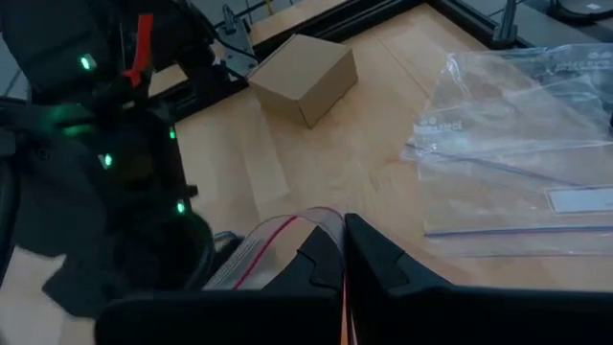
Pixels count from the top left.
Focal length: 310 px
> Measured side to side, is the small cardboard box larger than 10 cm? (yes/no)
Yes.
